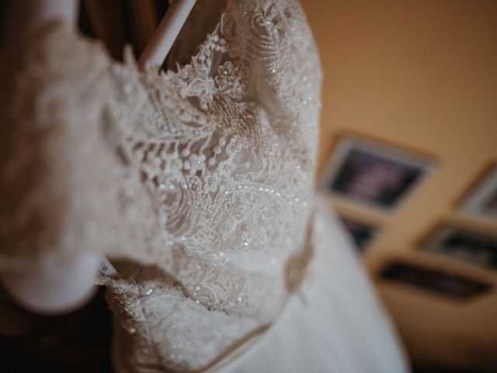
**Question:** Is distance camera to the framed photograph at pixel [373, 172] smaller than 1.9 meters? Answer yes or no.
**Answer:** Yes.

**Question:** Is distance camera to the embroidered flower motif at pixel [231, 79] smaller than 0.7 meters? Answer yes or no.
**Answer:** Yes.

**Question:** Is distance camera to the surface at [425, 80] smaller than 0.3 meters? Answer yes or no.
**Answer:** No.

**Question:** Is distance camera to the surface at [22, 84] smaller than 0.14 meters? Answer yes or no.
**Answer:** No.

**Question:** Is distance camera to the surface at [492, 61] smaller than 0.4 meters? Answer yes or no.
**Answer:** No.

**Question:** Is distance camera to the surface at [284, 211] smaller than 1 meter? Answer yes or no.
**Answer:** Yes.

